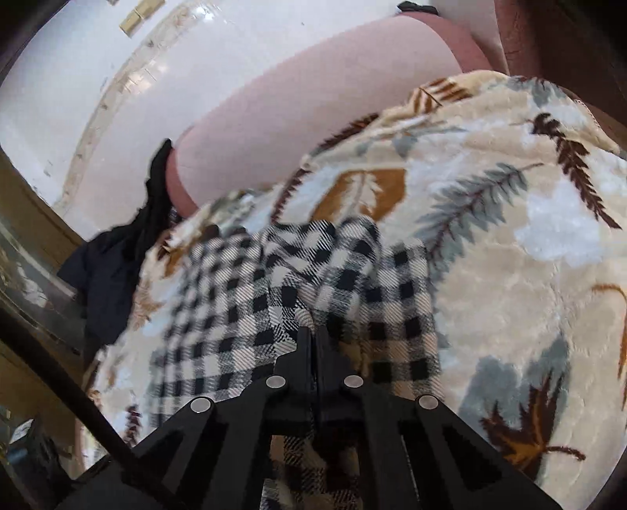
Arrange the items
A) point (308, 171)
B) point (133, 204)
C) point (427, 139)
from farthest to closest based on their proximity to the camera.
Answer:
point (133, 204) → point (308, 171) → point (427, 139)

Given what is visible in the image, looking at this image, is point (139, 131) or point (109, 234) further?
point (139, 131)

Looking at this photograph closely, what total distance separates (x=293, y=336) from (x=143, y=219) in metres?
0.614

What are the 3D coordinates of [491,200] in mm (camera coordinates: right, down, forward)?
(160, -51, 170)

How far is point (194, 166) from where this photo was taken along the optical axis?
465 mm

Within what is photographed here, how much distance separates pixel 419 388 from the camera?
11.7 centimetres

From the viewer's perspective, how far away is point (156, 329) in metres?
0.350

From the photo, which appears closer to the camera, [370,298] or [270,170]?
[370,298]

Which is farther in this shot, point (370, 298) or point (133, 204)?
point (133, 204)

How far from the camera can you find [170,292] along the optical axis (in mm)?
404

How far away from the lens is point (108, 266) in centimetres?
43.8

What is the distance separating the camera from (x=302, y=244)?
0.178m

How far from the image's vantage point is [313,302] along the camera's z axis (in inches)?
5.34

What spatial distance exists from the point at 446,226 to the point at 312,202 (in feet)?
0.622

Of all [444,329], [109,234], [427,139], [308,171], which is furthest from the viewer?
[109,234]

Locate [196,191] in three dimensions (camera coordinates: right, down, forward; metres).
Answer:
(-0.264, -0.146, 0.488)

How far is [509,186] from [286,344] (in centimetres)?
23.7

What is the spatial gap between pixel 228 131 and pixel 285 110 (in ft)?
0.421

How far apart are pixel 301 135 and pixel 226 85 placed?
15.20 inches

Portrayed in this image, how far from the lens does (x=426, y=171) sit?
237 millimetres

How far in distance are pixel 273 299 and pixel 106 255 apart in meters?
0.595

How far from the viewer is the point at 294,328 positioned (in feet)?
0.410

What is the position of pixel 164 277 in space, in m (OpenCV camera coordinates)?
(-0.323, 0.046, 0.447)
